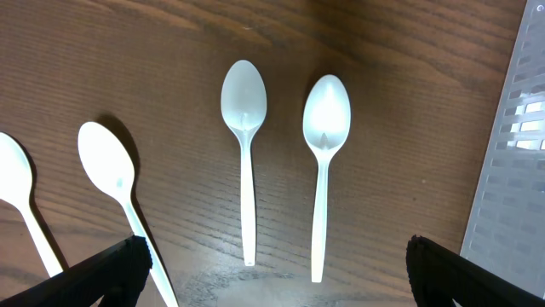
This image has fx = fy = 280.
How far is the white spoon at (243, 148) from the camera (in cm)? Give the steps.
Physical size ~ 16.4 cm
Opposite edges: (243, 60), (243, 257)
Size in the image = 257 - 60 = 197 px
Depth = focal length * physical size / size in the image = 280 * 16.4 / 197 = 23.3 cm
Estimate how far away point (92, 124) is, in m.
0.218
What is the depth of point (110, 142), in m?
0.220
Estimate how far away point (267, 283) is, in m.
0.233
